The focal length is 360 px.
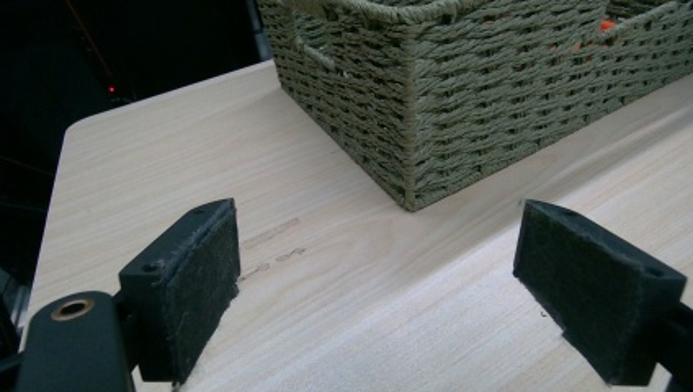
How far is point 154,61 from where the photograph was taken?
130.5 cm

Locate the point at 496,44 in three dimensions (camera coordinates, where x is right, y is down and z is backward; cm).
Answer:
(8.3, -8.4, -19.5)

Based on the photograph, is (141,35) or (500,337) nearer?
(500,337)

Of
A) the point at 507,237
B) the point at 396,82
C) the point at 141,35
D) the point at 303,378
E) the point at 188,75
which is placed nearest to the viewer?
the point at 303,378

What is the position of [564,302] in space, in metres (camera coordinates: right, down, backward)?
(0.051, 0.025, -0.082)

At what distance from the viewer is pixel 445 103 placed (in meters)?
0.199

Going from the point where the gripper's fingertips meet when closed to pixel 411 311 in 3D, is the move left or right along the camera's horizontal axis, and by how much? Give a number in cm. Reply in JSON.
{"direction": "right", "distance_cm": 2.4}

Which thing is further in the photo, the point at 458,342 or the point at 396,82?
the point at 396,82

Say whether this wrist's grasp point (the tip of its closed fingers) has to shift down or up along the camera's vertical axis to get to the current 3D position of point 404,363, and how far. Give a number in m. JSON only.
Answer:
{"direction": "down", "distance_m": 0.071}

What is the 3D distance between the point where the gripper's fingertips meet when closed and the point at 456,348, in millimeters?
94

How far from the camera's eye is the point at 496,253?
203mm

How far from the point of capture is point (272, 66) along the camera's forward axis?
1.505 feet

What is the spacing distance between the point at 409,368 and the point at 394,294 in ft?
0.128

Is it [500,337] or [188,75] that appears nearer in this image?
[500,337]

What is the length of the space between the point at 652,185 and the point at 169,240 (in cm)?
27.7

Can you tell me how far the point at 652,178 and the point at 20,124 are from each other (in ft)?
4.652

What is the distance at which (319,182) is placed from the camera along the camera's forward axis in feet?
0.892

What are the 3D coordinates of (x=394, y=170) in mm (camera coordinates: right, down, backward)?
(31, -16, -228)

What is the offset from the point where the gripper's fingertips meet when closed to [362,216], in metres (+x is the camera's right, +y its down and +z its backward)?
(0.001, 0.006, -0.125)

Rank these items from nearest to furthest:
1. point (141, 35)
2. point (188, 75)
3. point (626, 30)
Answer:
1. point (626, 30)
2. point (141, 35)
3. point (188, 75)

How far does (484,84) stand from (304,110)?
194 millimetres

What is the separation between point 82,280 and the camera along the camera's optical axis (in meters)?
0.229

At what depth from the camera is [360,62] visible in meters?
0.215

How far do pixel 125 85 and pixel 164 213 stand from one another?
132.1cm

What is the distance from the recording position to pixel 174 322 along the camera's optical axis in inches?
2.67

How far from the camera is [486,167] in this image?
0.244 metres

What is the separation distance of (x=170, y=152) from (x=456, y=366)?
30.2 centimetres
